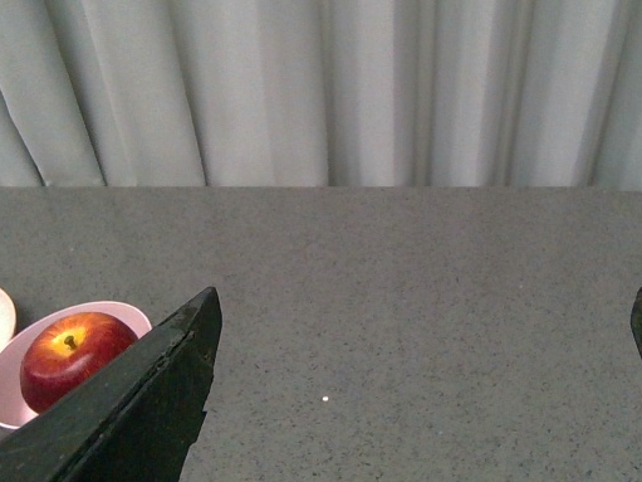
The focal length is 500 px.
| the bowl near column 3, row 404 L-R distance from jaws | 29.0cm to the left |
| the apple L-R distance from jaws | 22.3cm to the left |
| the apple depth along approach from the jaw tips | 17.4cm |
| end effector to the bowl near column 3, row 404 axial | 16.5cm |
